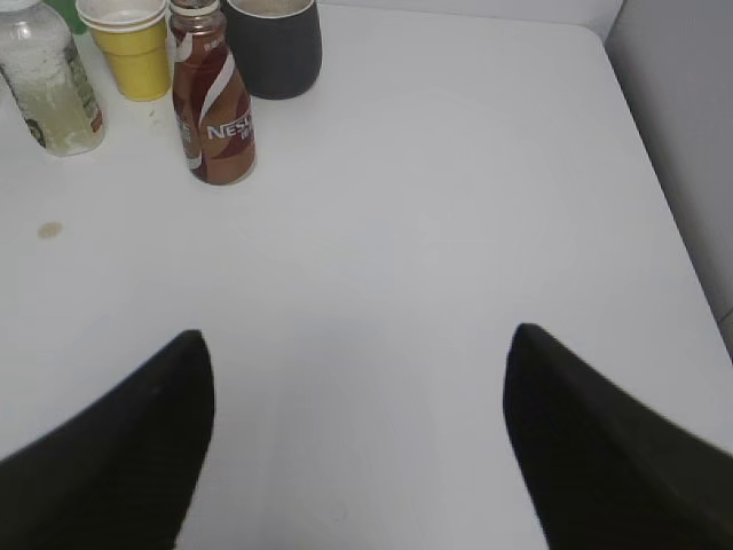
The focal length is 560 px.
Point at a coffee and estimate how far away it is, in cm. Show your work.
Position in the image: (211, 110)
Opposite edges: (171, 96), (245, 86)
Size in the image = sqrt((245 - 171)^2 + (96 - 86)^2) = 75 px
Real size: about 5.2 cm
Distance from the camera = focal length * real size / size in the image = 560 * 5.2 / 75 = 38.8 cm
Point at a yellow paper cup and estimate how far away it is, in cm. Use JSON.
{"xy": [136, 52], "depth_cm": 47.4}
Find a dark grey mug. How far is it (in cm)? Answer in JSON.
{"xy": [272, 45], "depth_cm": 48.4}
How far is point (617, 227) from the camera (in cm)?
46.4
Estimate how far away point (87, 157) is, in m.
0.466
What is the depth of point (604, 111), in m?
0.552
